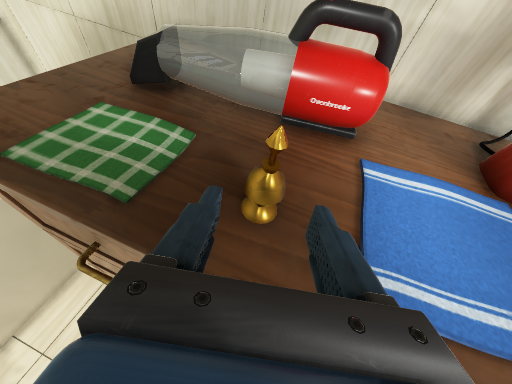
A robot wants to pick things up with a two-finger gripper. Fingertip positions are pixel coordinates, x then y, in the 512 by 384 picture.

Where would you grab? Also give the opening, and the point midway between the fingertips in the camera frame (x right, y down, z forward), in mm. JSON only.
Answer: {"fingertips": [[235, 146], [310, 175]], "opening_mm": 64, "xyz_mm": [13, -25, 165]}

